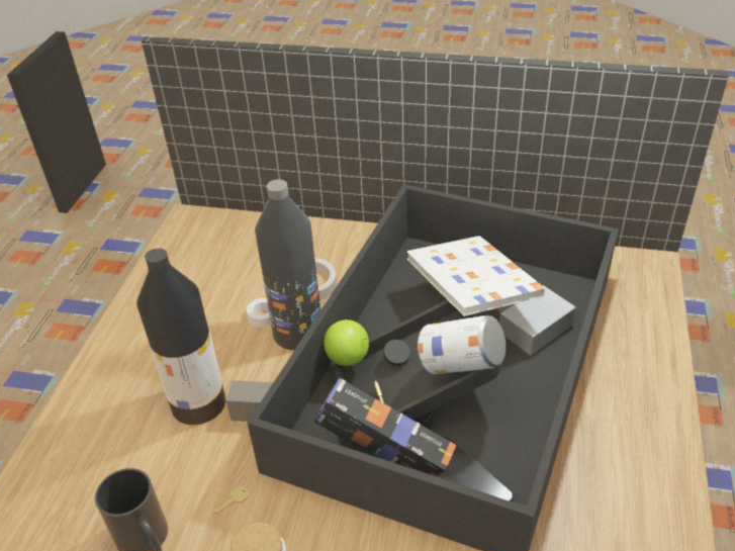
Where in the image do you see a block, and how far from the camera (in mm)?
(245, 398), 1210 mm

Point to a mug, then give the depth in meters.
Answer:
[136, 522], 1.024 meters

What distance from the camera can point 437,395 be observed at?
3.791ft

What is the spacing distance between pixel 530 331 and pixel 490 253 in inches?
6.11

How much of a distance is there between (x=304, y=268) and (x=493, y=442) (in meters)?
0.393

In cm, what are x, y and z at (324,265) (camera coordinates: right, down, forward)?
(-8.1, -1.9, 147.8)

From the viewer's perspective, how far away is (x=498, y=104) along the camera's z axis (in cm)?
142.2

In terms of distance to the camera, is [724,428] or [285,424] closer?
[285,424]

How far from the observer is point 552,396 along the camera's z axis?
124.6cm

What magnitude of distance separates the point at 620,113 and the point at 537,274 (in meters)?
0.320

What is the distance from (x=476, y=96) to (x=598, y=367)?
0.522 metres

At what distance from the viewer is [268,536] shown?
3.232 ft

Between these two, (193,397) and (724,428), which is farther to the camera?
(724,428)

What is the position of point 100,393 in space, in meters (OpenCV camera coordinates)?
(-0.436, 0.193, 1.295)

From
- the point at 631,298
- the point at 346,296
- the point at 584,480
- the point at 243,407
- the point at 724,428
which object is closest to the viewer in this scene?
the point at 584,480

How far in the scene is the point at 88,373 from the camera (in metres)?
1.330

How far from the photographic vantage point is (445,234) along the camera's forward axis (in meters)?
1.516

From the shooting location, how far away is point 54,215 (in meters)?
2.732

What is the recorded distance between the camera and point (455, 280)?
127.7cm

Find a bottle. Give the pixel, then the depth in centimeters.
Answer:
(287, 266), 122.3 centimeters
